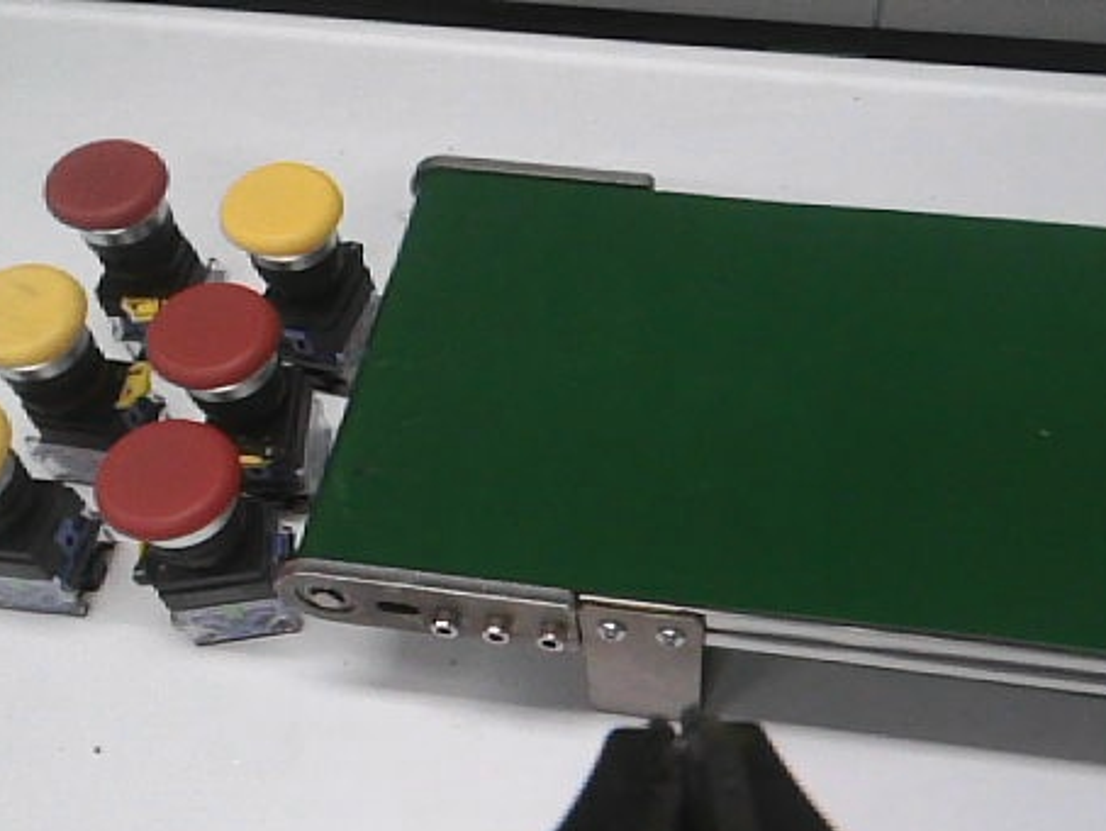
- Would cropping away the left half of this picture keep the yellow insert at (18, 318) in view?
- no
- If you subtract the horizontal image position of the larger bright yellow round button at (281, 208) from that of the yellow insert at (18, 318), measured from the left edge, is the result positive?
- no
